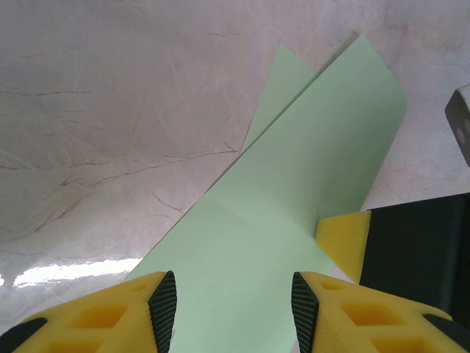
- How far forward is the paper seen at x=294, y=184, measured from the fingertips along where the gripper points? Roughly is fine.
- 9 centimetres
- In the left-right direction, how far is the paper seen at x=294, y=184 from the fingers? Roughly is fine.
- Right: 4 centimetres
